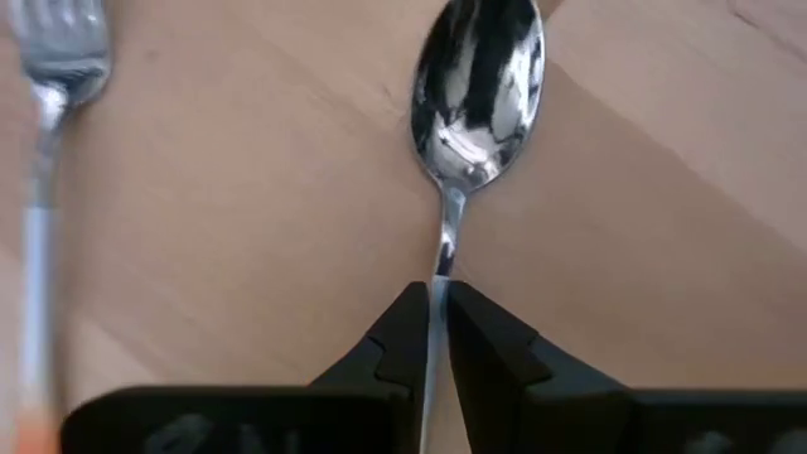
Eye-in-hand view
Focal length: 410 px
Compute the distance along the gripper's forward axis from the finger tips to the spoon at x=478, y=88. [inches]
0.6 in
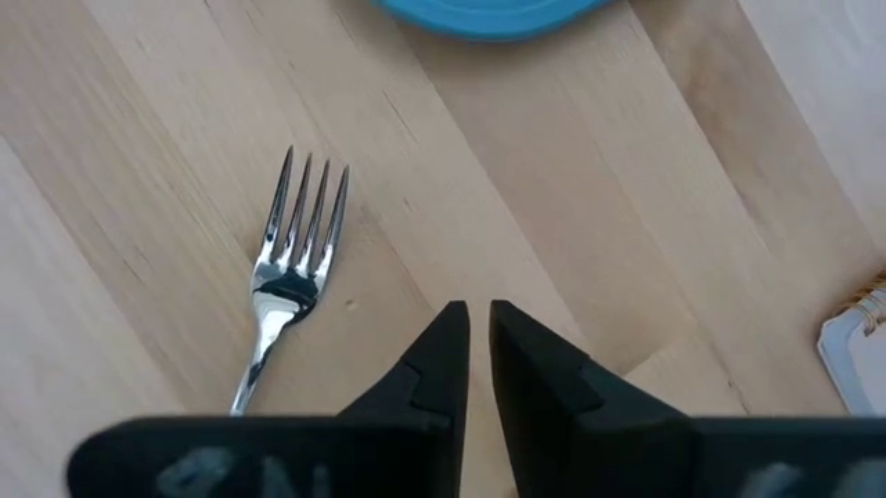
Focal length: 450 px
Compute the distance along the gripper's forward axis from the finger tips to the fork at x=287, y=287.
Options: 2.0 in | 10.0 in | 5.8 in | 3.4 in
2.0 in
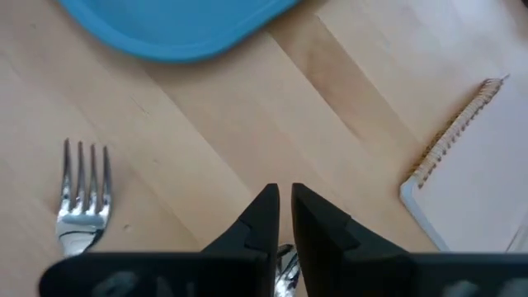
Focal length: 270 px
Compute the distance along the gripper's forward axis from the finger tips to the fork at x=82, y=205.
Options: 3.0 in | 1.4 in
1.4 in
